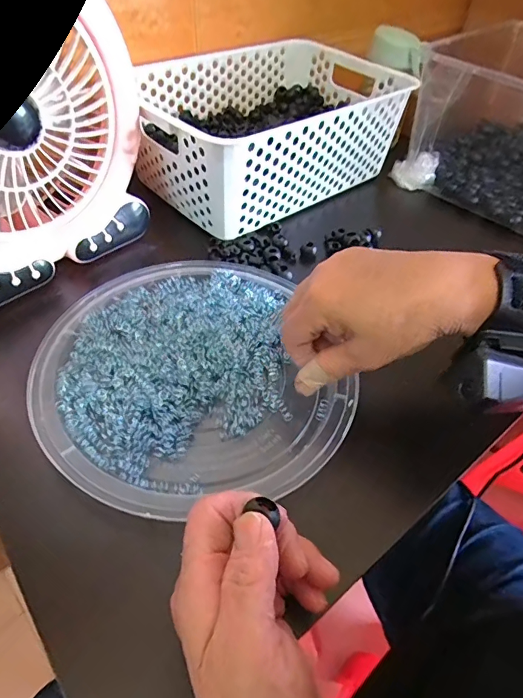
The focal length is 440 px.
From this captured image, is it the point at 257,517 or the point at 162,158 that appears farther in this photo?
the point at 162,158

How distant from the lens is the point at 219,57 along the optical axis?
1.778 ft

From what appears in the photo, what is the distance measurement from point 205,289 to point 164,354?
0.274 ft

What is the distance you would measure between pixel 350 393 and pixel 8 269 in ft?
0.977

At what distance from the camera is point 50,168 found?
36.1 centimetres

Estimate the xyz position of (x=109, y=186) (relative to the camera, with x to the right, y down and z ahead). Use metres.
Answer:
(-0.142, -0.152, 0.411)

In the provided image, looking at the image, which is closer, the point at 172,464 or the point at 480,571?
the point at 172,464

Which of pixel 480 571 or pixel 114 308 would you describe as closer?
pixel 114 308

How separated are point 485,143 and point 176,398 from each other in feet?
1.916

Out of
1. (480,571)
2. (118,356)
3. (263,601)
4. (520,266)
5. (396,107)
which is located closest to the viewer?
(263,601)

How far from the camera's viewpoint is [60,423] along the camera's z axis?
0.971 feet

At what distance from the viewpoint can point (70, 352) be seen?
339 millimetres

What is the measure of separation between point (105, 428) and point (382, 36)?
22.73 inches

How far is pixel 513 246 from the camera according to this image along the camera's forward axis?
0.519 metres

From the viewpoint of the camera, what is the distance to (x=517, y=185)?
0.565 meters

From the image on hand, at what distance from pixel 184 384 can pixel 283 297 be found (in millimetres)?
127

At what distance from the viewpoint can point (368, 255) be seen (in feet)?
0.954

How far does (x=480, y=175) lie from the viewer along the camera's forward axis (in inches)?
22.89

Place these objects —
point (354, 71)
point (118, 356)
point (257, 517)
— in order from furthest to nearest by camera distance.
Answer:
point (354, 71) > point (118, 356) > point (257, 517)

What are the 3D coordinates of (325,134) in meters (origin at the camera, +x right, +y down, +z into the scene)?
(0.065, -0.218, 0.446)

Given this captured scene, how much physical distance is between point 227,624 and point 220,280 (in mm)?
287

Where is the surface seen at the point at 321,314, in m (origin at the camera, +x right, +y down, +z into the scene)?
(0.038, -0.022, 0.276)

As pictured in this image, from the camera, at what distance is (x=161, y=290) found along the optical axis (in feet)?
1.292
